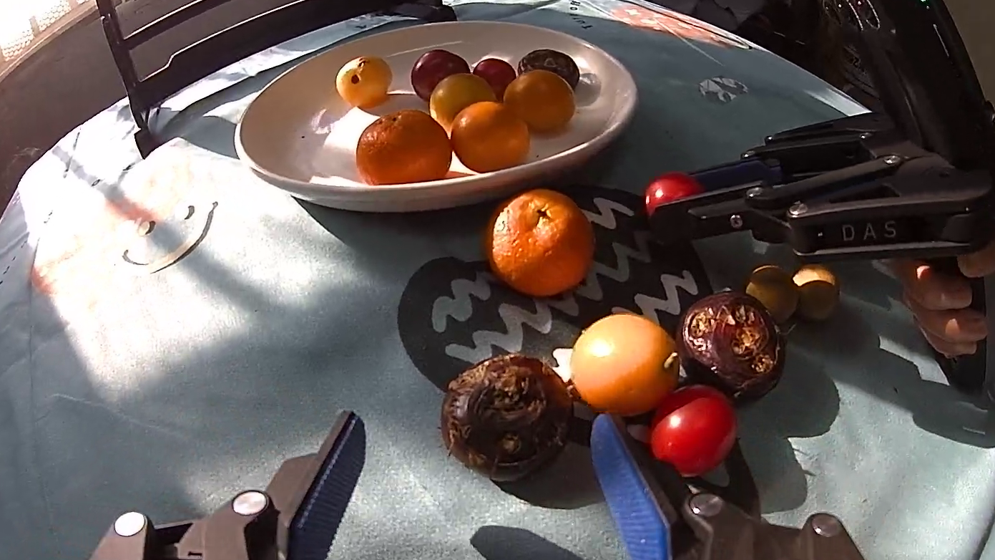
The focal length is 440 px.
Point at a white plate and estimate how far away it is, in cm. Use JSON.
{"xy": [296, 135], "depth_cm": 26.6}
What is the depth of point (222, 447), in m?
0.142
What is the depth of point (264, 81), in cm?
35.9
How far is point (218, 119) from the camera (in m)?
0.303
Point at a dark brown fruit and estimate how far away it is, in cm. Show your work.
Pixel: (506, 413)
Endpoints: (448, 449), (565, 384)
Apparent size = √((565 − 448)² + (449 − 384)²) = 134 px
Physical size ≈ 4.2 cm
Distance from the camera = focal length × physical size / apparent size = 440 × 4.2 / 134 = 13.8 cm
